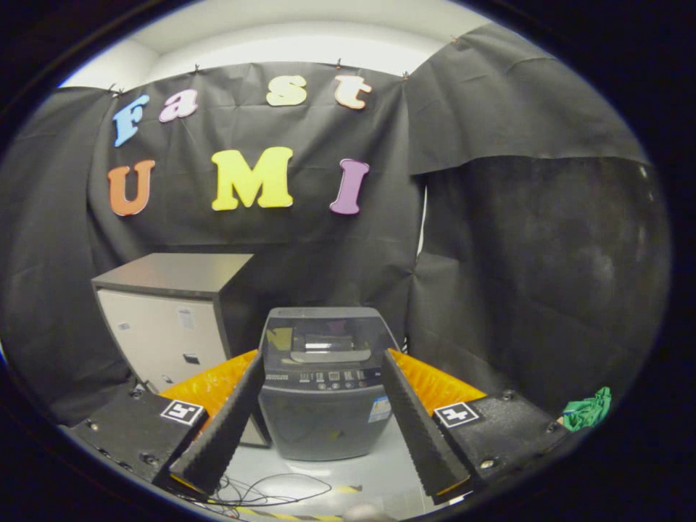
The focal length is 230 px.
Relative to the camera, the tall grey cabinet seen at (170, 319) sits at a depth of 35.7 centimeters.
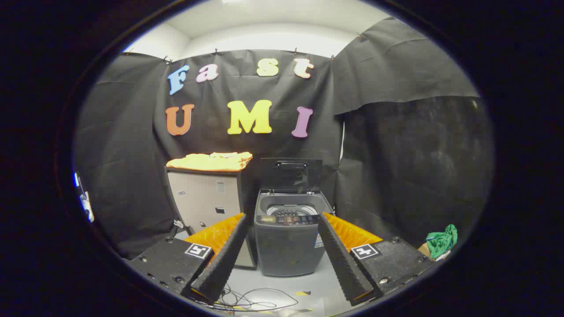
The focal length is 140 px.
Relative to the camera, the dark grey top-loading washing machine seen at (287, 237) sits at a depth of 50.5 centimeters.
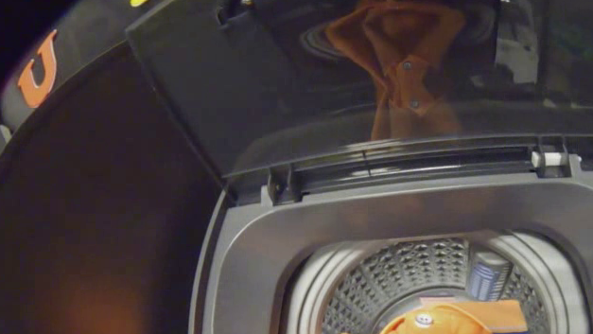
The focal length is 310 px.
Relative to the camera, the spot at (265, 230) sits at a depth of 26.4 centimeters.
